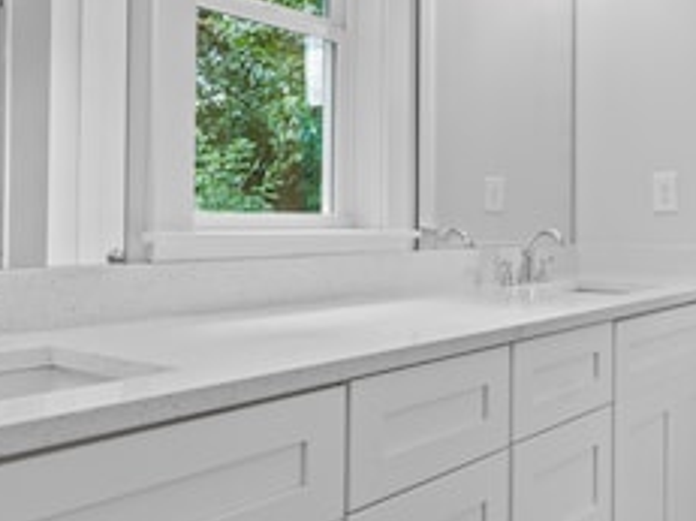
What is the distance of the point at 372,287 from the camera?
7.19ft

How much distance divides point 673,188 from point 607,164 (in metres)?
0.24

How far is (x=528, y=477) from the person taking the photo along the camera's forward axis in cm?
165

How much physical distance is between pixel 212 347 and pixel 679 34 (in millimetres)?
2048

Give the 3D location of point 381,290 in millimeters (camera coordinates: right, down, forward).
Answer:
(88, 69, 2213)

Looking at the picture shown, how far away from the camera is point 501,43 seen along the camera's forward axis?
2620 mm

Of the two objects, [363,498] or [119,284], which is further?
[119,284]

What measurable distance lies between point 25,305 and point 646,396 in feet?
4.51

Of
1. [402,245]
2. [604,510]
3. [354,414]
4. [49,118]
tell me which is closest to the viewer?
[354,414]

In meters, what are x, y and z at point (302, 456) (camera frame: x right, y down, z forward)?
(-0.05, 0.25, 1.20)

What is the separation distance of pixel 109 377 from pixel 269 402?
244 millimetres

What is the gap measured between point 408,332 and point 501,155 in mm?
1239

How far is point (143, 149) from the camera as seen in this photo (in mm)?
1709

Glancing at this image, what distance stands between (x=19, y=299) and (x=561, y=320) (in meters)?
0.96

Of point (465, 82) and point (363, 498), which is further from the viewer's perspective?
point (465, 82)

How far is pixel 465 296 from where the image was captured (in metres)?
2.32

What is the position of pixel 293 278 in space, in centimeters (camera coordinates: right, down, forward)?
(-11, 4, 200)

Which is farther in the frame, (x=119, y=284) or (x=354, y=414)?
(x=119, y=284)

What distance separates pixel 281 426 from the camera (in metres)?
1.16

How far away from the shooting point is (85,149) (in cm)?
161

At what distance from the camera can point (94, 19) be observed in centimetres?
161

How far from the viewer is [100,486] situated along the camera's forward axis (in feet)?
3.17

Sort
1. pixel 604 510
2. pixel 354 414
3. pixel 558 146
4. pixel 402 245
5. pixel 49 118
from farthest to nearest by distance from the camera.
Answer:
1. pixel 558 146
2. pixel 402 245
3. pixel 604 510
4. pixel 49 118
5. pixel 354 414
